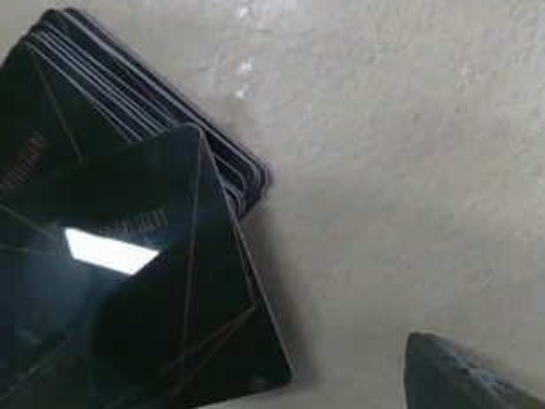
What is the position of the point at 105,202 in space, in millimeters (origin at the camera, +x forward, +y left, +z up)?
(150, 33, 0)

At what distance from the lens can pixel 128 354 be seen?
156 millimetres

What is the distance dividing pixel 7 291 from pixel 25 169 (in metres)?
0.027

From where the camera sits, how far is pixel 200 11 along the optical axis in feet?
0.489

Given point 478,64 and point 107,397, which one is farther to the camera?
point 107,397

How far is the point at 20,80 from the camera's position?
149mm

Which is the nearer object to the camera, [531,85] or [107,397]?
[531,85]

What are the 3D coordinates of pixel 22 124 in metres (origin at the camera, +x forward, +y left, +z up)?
(0.151, 0.050, 0.016)

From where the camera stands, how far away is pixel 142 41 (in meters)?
0.153

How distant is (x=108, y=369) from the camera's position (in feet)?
0.517

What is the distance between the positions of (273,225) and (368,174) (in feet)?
0.072

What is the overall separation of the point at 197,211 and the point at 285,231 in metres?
0.019

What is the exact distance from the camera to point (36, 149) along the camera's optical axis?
0.151 m

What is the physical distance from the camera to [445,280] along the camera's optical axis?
149 millimetres

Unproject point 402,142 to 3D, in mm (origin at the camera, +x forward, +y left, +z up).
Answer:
(145, -24, 12)

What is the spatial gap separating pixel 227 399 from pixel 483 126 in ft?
0.236

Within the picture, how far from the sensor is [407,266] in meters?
0.150

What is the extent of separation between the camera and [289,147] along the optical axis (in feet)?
0.494

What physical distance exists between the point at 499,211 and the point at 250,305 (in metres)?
0.050

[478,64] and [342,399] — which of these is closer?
[478,64]

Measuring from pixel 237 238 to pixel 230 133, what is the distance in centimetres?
2.2
